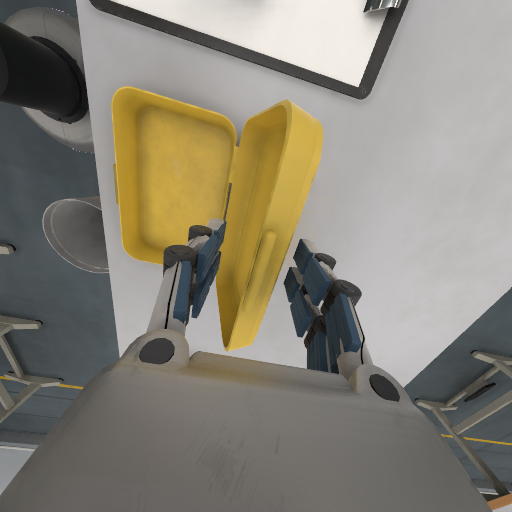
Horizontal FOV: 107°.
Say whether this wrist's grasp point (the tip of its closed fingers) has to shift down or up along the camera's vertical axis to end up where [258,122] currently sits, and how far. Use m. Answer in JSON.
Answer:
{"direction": "up", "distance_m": 0.135}

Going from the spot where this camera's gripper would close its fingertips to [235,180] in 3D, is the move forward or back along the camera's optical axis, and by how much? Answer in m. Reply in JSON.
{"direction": "forward", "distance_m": 0.080}

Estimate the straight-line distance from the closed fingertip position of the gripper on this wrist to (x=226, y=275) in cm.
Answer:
14.9

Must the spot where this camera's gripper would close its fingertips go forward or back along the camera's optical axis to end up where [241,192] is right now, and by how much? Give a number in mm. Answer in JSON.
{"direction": "forward", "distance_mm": 89}

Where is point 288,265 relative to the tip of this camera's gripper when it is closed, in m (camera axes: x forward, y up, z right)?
(0.190, -0.010, 0.058)

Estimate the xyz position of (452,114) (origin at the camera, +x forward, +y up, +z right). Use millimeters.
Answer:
(238, 179, 249)

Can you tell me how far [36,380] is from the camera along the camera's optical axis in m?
1.868

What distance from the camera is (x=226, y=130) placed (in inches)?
9.46

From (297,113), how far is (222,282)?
0.228 meters

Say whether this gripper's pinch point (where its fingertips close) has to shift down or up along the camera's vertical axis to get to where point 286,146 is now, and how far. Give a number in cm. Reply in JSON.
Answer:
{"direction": "up", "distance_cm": 6.5}

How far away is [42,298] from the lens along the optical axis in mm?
1457

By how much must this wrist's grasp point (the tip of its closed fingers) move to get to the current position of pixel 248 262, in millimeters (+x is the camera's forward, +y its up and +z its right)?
(81, -1, -10)

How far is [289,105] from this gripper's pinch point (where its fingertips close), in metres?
0.101

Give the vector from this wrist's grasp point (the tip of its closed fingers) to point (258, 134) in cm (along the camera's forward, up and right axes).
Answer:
(5.6, 13.9, 0.2)

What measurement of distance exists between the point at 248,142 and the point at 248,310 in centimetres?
18.2

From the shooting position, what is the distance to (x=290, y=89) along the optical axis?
0.227 m

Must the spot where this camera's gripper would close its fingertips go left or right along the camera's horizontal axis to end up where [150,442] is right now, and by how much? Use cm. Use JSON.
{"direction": "left", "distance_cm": 1.9}

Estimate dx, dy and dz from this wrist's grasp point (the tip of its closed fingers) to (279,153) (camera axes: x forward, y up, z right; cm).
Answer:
(2.4, 10.1, 2.1)

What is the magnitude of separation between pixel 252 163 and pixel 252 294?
0.163 m

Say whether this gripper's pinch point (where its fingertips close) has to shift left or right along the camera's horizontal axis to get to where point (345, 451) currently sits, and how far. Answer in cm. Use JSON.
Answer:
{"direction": "right", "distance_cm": 1.6}
